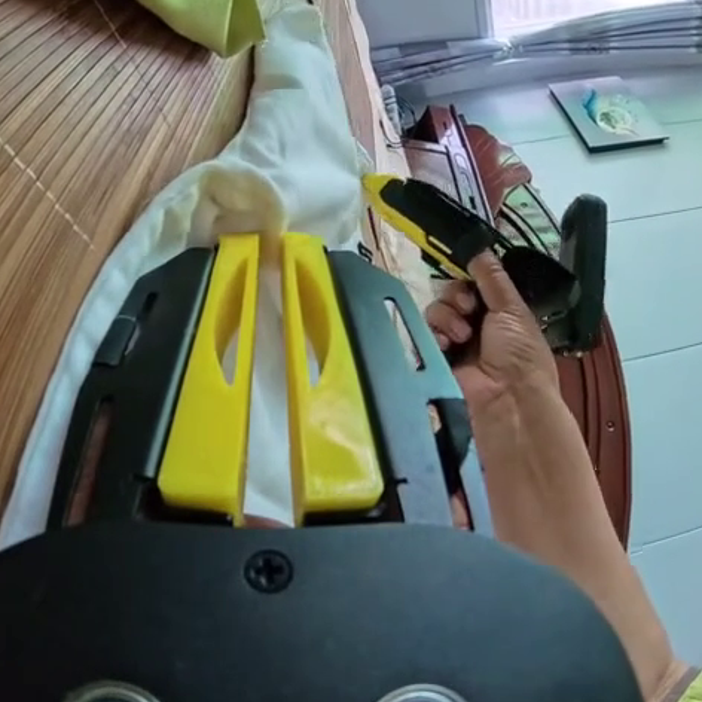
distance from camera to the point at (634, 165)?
72.3 in
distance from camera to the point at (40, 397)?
3.6 in
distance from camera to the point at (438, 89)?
91.1 in
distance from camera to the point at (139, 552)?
2.0 in
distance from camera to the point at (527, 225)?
69.6 in
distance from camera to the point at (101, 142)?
4.4 in
